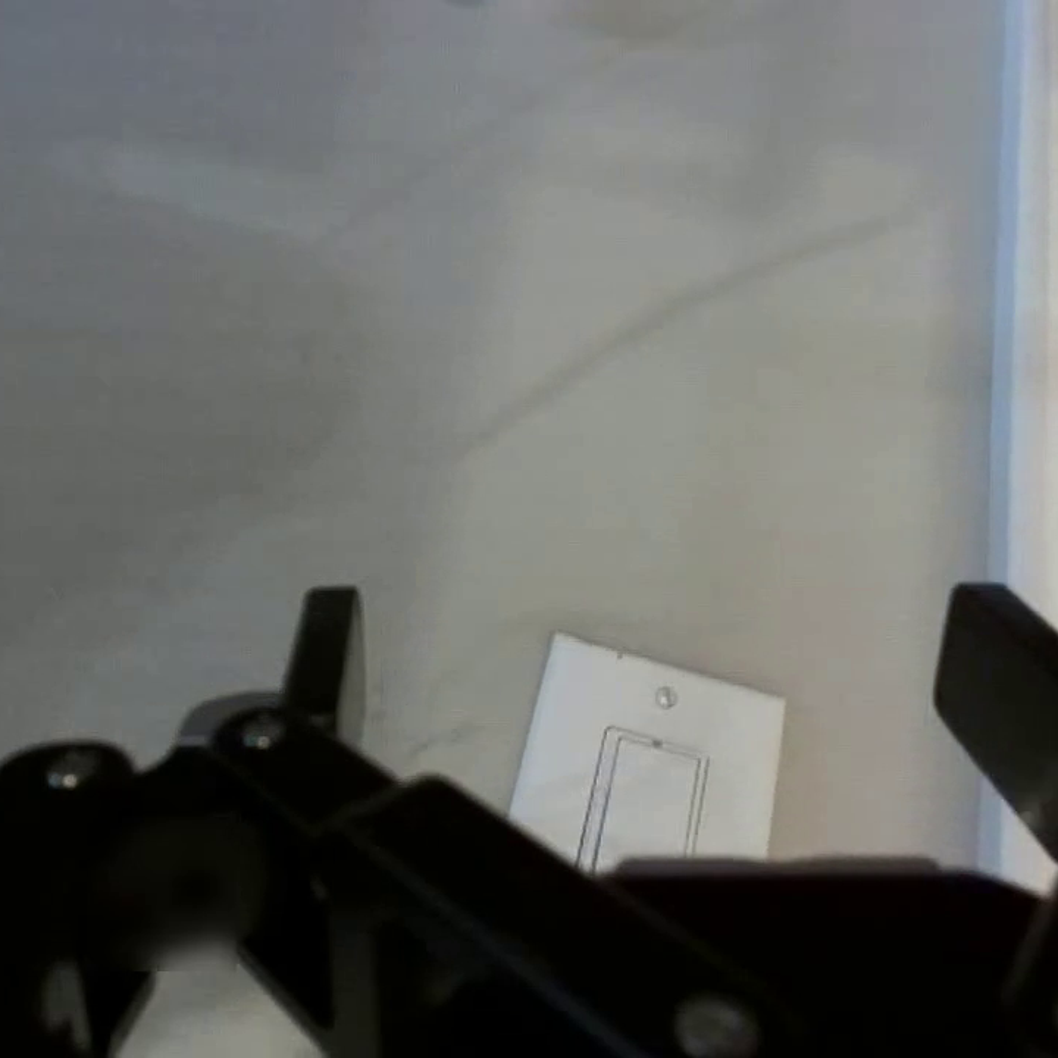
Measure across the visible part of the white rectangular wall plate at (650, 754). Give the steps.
Real span: about 7.9 cm
Opposite edges: (527, 739), (771, 804)
Span in pixels = sqrt((771 - 527)^2 + (804 - 739)^2) = 253 px
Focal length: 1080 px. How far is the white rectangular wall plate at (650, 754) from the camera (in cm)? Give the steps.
Distance from the camera = focal length * real span / span in pixels = 1080 * 7.9 / 253 = 33.7 cm
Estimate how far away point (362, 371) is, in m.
0.398
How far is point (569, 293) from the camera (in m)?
0.424
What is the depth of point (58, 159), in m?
0.435
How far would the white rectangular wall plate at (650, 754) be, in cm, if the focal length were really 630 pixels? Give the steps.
Distance from the camera = focal length * real span / span in pixels = 630 * 7.9 / 253 = 19.7 cm
